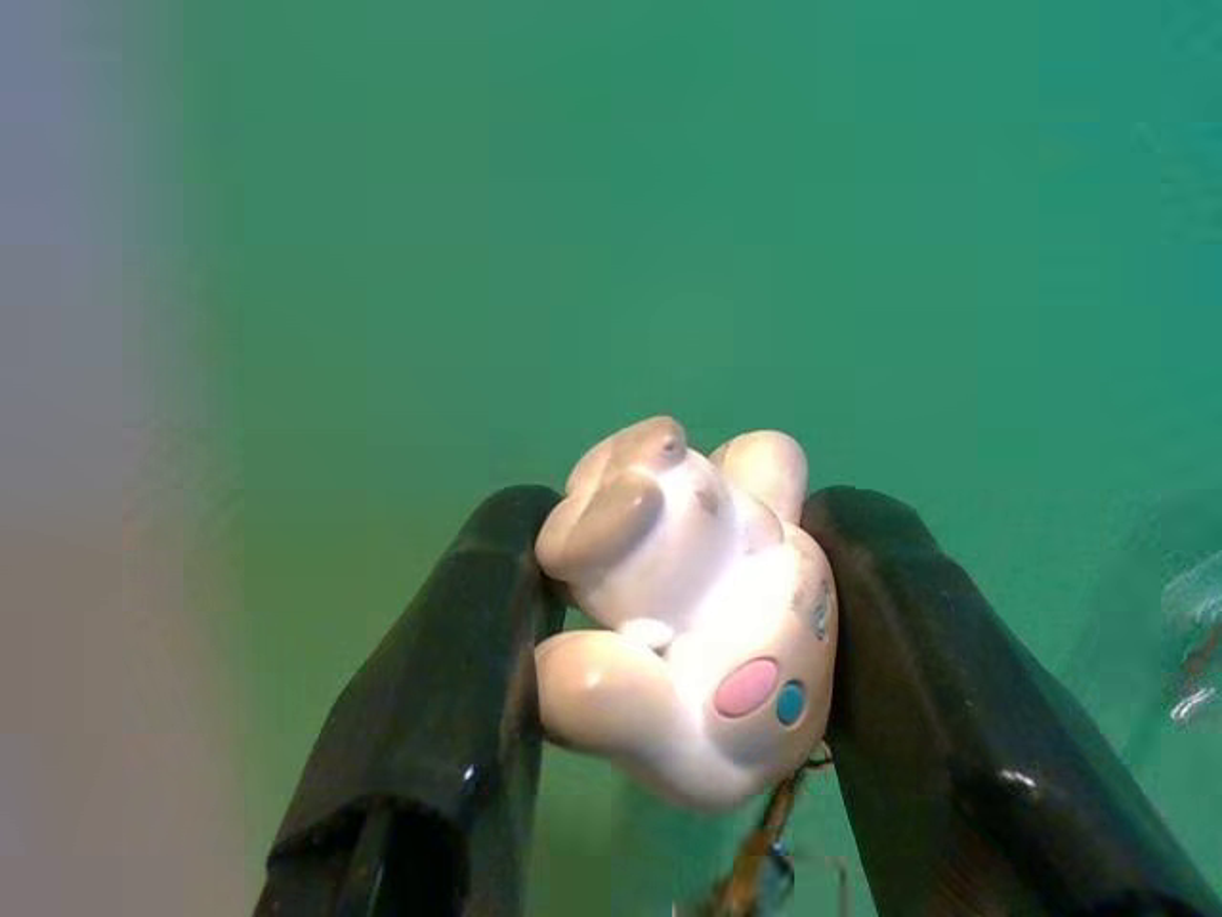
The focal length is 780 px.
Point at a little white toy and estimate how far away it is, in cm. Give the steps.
Pixel: (676, 545)
Edge pixels: (687, 446), (687, 805)
Apparent span = 805 − 446 = 359 px
Physical span ≈ 3.6 cm
Depth = focal length × physical span ÷ apparent span = 780 × 3.6 ÷ 359 = 7.8 cm
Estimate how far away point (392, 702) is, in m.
0.062
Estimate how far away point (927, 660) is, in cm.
6.4
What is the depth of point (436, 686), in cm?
6.3
